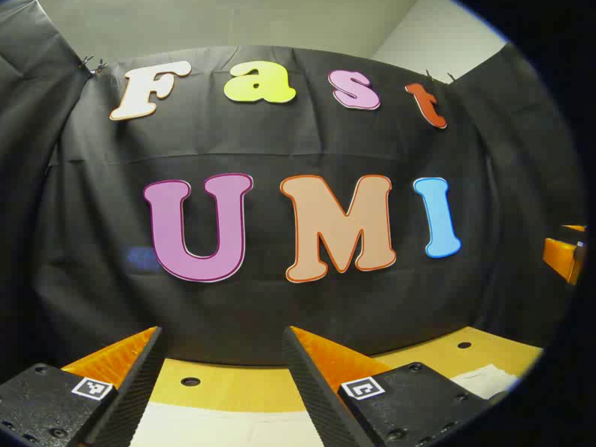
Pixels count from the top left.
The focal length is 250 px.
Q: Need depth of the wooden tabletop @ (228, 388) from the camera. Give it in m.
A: That's 0.467 metres.
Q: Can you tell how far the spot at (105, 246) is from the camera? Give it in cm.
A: The spot at (105, 246) sits about 52.1 centimetres away.
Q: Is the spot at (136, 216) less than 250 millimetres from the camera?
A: No
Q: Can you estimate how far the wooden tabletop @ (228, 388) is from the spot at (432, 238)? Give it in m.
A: About 0.764 metres, straight-line.
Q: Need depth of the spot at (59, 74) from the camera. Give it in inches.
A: It's 15.9 inches away.
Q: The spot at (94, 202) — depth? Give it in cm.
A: About 51.5 centimetres.
